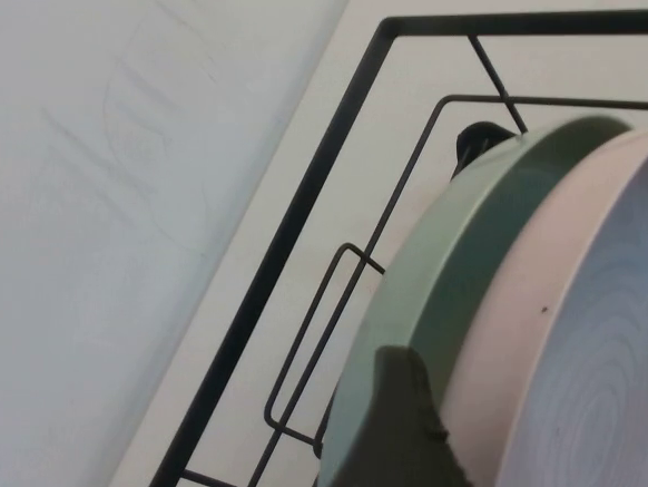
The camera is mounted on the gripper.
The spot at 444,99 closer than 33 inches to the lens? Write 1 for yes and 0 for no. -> 1
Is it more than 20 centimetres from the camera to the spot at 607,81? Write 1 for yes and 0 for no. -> 1
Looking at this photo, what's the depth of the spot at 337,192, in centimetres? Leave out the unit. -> 47.7
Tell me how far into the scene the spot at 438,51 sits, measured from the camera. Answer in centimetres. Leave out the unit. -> 47.8
